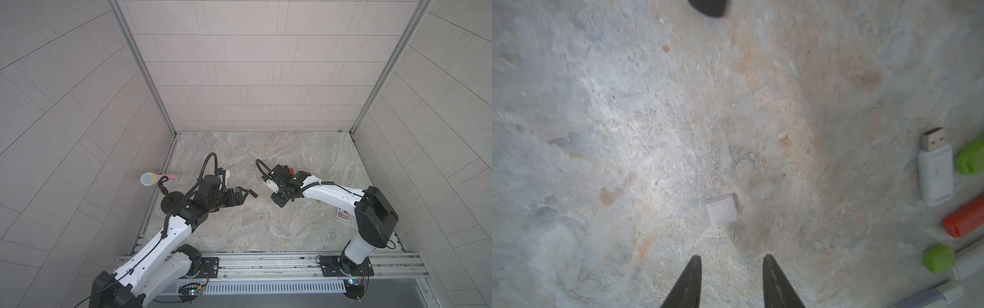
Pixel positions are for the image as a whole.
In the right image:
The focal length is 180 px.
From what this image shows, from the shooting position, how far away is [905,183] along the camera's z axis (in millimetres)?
139

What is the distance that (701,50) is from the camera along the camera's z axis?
0.343 ft

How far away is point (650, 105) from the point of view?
107mm

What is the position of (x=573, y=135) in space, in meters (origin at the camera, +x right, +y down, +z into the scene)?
(-0.102, -0.011, 0.105)

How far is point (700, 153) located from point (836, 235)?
12.5 cm

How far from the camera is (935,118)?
0.427 ft

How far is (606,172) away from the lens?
0.112 m

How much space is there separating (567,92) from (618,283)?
5.21 inches

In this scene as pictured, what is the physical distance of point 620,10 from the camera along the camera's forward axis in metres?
0.096

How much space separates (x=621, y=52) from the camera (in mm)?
100

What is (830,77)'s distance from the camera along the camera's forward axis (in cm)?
11.6

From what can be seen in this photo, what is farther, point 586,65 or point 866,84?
point 866,84

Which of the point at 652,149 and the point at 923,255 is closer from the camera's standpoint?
the point at 652,149

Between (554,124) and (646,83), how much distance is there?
60 millimetres

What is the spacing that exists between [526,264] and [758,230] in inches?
6.79

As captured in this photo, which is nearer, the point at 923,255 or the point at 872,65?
the point at 872,65

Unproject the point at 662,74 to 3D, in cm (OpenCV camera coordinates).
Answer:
(-4.5, -4.4, 10.5)
